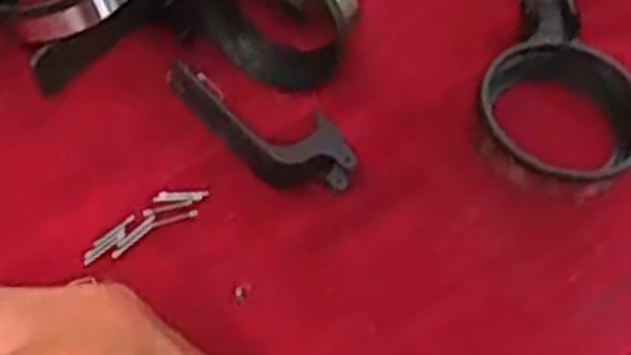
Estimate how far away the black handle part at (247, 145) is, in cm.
41.0
